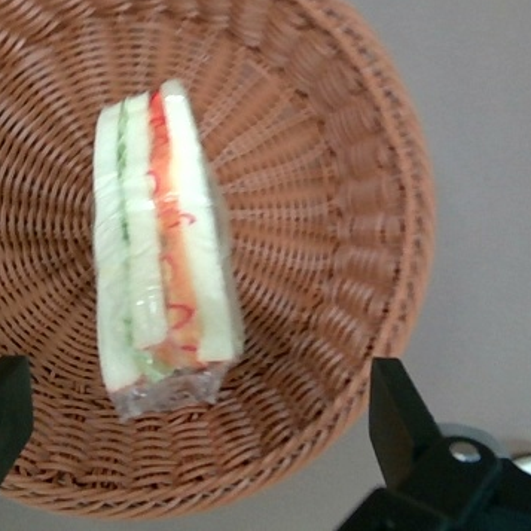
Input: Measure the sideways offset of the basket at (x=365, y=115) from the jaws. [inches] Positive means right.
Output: 3
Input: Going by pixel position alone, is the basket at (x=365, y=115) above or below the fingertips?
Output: above
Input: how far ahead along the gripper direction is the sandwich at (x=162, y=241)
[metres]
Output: 0.07
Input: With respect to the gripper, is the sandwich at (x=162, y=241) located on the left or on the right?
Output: left
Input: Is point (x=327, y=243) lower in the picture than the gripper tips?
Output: no
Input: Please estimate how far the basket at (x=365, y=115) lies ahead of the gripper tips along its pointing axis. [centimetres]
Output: 14
